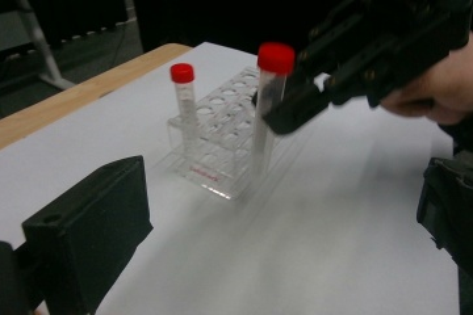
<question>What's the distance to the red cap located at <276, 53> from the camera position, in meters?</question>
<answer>Around 0.159 m.</answer>
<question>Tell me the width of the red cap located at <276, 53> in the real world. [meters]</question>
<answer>Somewhere near 0.020 m.</answer>
